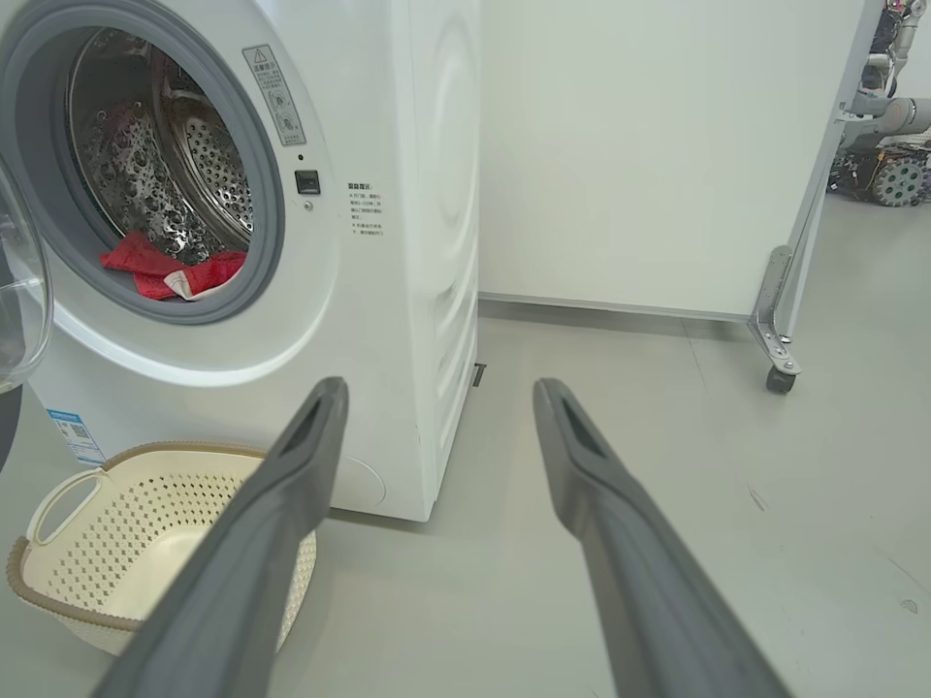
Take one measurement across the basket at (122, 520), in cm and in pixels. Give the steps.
Physical span ≈ 23.5 cm
Edges: (53, 615), (180, 443)
Apparent span = √((180 − 53)² + (615 − 443)²) = 214 px
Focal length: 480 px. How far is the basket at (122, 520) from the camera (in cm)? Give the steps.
Depth = focal length × physical span ÷ apparent span = 480 × 23.5 ÷ 214 = 52.7 cm
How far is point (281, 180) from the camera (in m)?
0.433
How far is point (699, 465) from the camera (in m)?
0.754
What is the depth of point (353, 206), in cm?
41.4
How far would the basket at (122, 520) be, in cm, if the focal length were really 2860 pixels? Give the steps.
Depth = focal length × physical span ÷ apparent span = 2860 × 23.5 ÷ 214 = 314.1 cm
